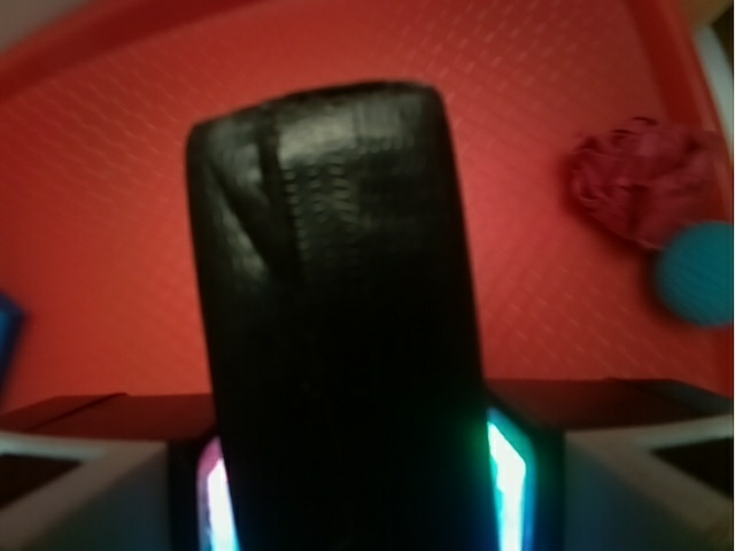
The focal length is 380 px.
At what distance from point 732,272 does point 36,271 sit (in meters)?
0.291

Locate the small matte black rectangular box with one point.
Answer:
(333, 299)

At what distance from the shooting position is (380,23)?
0.163 metres

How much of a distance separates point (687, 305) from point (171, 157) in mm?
220

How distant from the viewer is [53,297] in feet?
0.565

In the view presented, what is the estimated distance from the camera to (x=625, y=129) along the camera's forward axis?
0.138 m

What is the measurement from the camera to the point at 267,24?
0.544 ft

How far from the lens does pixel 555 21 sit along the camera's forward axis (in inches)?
6.25

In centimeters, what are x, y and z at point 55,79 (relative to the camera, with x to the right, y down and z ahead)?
(-14.6, -10.0, 17.2)

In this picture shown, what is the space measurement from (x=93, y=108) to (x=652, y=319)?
273mm

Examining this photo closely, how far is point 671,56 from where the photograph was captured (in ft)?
0.475

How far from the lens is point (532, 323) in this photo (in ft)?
0.526

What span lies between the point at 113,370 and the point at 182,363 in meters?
0.035

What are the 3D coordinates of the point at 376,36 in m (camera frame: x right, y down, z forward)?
(0.012, -0.109, 0.163)

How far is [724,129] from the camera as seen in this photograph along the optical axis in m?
0.140
